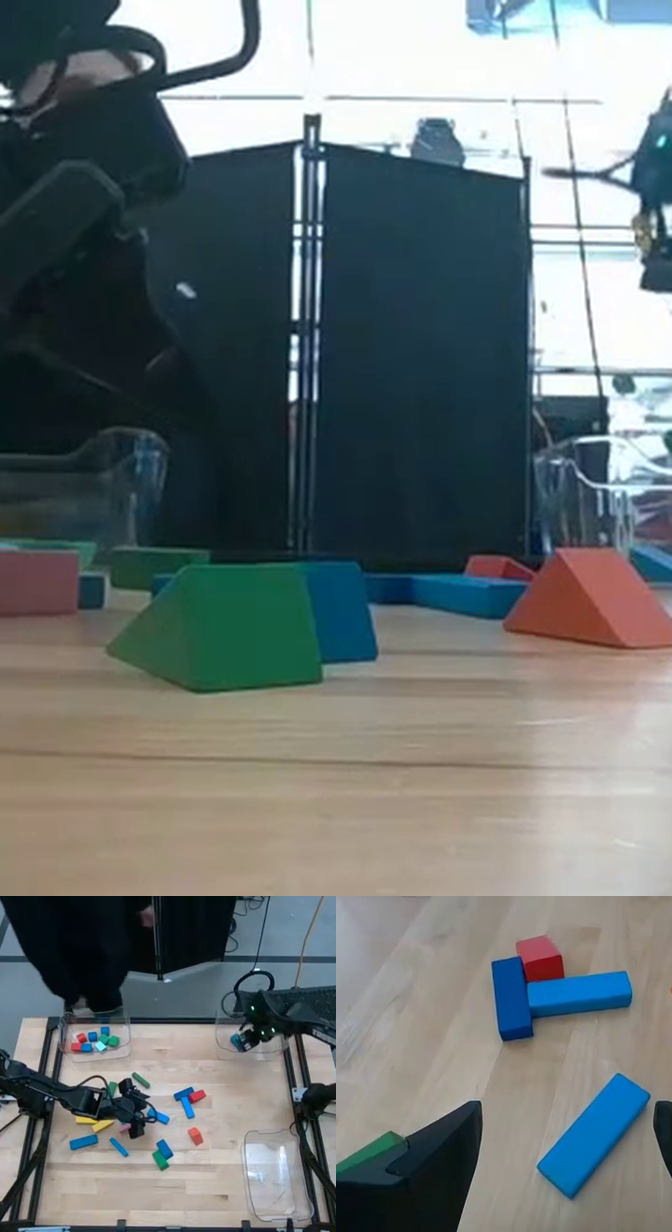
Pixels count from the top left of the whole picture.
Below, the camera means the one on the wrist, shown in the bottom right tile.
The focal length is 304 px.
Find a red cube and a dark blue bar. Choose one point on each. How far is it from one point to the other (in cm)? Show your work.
Red cube: pixel (541, 958), depth ≈ 22.8 cm
Dark blue bar: pixel (511, 999), depth ≈ 22.6 cm
Gap across the image ≈ 3.9 cm
Depth gap = 22.8 - 22.6 = 0.2 cm
Distance = sqrt(gap across the image^2 + depth gap^2) = sqrt(3.9^2 + 0.2^2) = 3.9 cm
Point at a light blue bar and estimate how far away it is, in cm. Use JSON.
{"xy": [594, 1135], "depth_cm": 17.1}
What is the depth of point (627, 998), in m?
0.219
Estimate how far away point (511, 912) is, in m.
0.299
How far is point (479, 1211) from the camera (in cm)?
17.1
